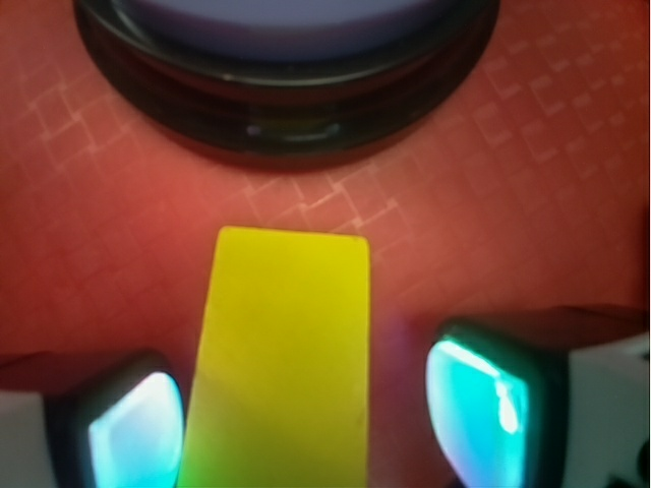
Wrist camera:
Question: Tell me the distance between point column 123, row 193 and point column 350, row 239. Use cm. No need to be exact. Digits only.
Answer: 5

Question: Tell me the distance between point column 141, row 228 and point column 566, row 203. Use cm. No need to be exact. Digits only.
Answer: 9

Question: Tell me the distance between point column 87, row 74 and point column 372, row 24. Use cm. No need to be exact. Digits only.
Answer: 6

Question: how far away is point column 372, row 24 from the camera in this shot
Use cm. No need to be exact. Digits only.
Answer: 4

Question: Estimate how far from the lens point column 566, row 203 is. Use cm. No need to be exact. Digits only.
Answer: 7

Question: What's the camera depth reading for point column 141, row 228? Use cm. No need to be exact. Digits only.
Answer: 7

